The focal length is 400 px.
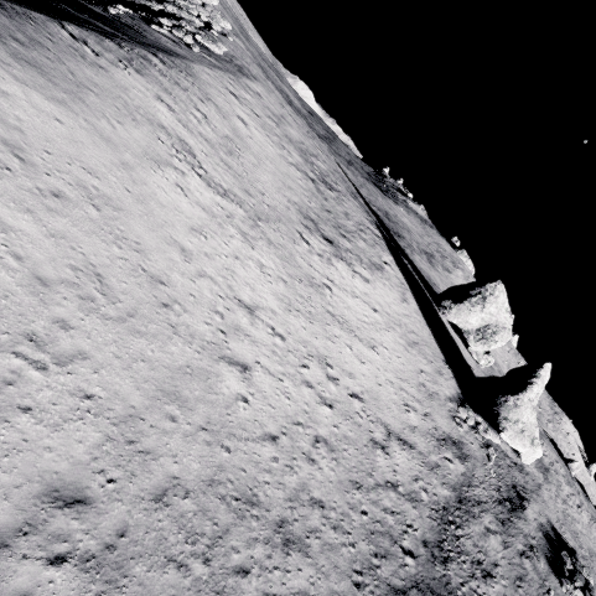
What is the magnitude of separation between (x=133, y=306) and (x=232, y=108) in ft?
62.6

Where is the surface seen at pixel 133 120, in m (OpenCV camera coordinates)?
(-6.87, -7.34, 16.10)

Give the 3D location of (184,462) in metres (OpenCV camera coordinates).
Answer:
(-3.22, 4.64, 10.74)

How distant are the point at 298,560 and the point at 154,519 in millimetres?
5612

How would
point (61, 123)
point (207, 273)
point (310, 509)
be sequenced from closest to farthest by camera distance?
point (61, 123) < point (310, 509) < point (207, 273)

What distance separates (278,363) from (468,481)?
1584 cm

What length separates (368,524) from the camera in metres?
16.3

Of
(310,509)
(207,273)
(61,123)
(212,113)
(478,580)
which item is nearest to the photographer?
(61,123)

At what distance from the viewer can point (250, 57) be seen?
42.2 m

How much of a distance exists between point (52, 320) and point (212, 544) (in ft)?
23.7

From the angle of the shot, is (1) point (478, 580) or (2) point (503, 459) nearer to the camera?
(1) point (478, 580)

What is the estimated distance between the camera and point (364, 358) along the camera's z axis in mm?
23812

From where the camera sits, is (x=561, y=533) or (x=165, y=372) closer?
(x=165, y=372)

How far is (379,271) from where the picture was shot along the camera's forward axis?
34293 mm

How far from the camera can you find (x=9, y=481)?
22.9 feet

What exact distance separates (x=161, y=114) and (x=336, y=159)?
49.7 metres

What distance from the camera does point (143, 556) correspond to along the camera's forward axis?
8.46 meters

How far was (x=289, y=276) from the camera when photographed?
2157cm

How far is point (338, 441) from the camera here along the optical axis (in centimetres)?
1769

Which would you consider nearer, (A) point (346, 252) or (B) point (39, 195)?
(B) point (39, 195)

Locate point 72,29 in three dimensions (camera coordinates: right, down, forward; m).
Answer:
(-9.46, -11.23, 16.09)

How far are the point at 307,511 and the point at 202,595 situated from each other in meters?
5.51

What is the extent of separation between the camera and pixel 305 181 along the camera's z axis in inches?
1225
